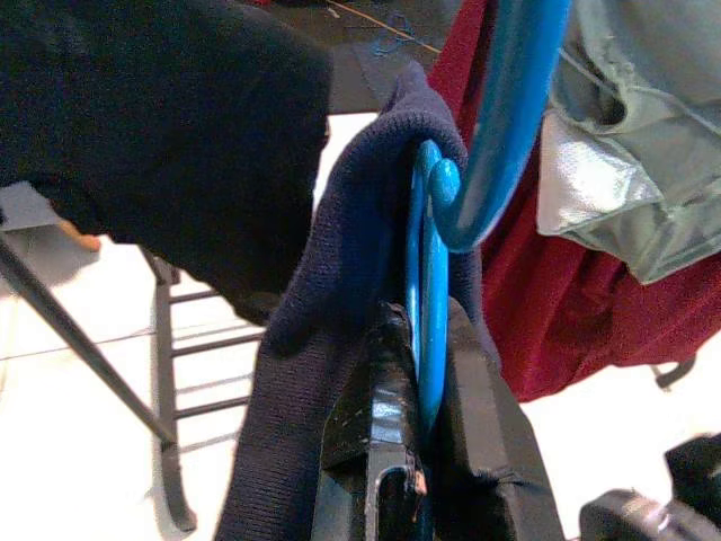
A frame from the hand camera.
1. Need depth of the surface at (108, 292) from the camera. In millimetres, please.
879 mm
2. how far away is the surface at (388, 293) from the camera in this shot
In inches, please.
4.5 in
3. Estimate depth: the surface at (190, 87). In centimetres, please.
17.7 cm
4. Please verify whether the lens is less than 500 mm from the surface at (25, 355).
no
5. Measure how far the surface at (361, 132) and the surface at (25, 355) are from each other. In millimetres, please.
920 mm
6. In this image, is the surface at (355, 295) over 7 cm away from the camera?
yes
